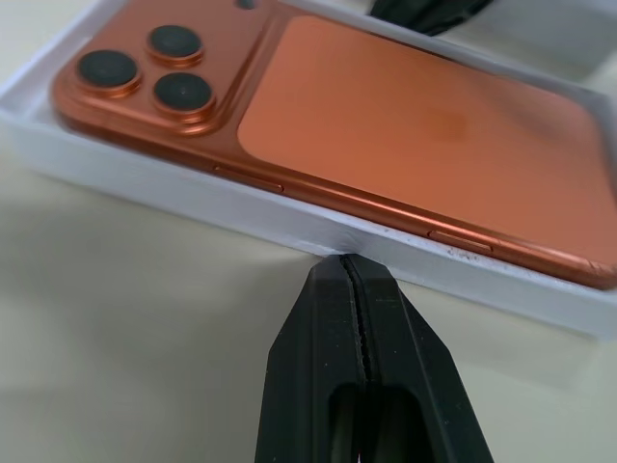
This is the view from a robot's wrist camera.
- 3D dist the surface at (136, 164) to the surface at (221, 285) (cm): 4
- 3D dist the surface at (319, 338) to the surface at (531, 327) (cm): 8
- 3D dist the surface at (115, 212) to the surface at (213, 192) (cm): 3
- more distant: the surface at (319, 338) or the surface at (136, 164): surface at (136, 164)
- the surface at (221, 285) camera range (cm): 10
